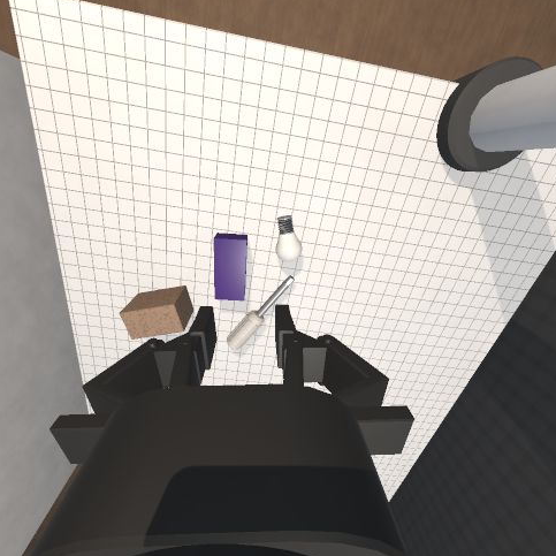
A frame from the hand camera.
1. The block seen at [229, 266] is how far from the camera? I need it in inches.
Close to 11.3 inches.
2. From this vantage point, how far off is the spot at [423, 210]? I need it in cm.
Roughly 30.6 centimetres from the viewpoint.
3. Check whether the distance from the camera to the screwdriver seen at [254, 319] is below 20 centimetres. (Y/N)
N.
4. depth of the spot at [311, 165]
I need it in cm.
The camera is 27.9 centimetres from the spot at [311, 165].
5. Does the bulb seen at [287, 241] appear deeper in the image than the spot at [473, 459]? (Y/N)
N.
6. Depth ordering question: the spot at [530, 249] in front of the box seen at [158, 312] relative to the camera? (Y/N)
N.
